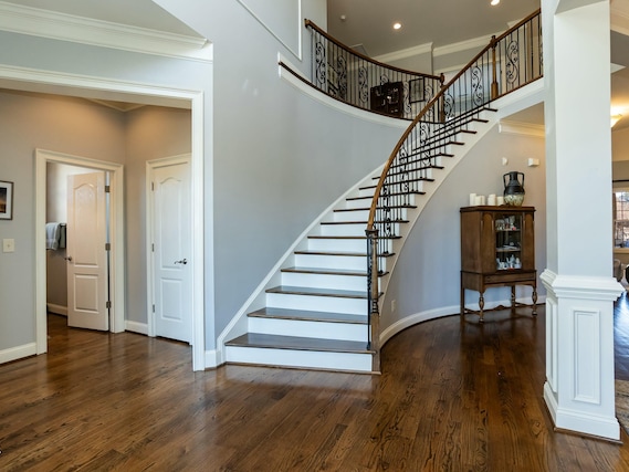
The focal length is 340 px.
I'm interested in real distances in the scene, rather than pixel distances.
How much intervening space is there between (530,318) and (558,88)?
11.6 ft

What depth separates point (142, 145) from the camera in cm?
419

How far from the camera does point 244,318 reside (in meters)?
3.41

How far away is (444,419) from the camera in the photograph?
216cm

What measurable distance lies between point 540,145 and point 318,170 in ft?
12.1

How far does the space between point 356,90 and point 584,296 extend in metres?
7.20

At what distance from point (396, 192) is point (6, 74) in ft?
13.0

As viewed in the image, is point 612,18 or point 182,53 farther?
point 182,53

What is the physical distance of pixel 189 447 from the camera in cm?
193

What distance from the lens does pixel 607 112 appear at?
76.0 inches

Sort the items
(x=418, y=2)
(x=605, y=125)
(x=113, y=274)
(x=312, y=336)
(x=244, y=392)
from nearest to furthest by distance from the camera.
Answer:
(x=605, y=125), (x=244, y=392), (x=312, y=336), (x=113, y=274), (x=418, y=2)

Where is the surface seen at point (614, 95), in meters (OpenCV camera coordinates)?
(4.42, -2.07, 4.96)

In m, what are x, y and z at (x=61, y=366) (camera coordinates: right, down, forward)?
(-2.34, 1.21, 3.17)

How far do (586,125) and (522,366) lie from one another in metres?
2.09

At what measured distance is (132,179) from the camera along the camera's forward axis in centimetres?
427

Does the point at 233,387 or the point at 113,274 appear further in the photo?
the point at 113,274

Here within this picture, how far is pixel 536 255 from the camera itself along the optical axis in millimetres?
5338

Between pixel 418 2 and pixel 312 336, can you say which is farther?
pixel 418 2

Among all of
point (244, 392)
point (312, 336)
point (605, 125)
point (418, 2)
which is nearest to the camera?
point (605, 125)

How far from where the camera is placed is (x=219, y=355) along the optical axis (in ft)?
10.2

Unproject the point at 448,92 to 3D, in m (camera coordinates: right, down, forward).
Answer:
(2.99, -3.21, 7.55)

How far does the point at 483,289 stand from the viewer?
4.49 m

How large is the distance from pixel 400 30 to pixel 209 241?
21.0 feet
